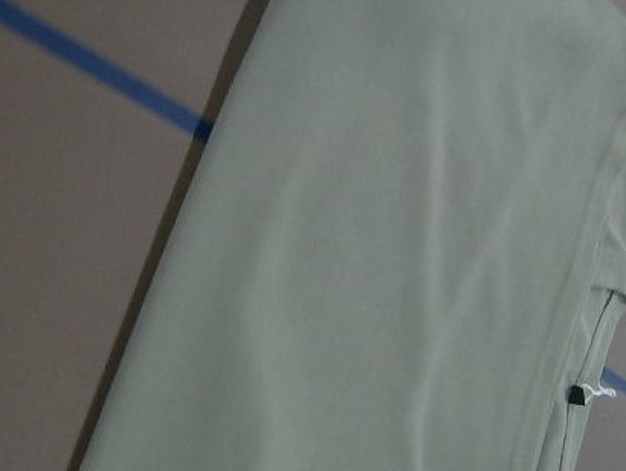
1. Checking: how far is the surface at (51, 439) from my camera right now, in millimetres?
about 295 mm
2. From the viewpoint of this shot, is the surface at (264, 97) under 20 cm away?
no
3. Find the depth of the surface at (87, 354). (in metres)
about 0.30 m
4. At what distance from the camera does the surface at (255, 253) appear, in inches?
about 13 in
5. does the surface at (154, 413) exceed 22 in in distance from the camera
no
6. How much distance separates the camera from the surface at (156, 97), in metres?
about 0.31 m
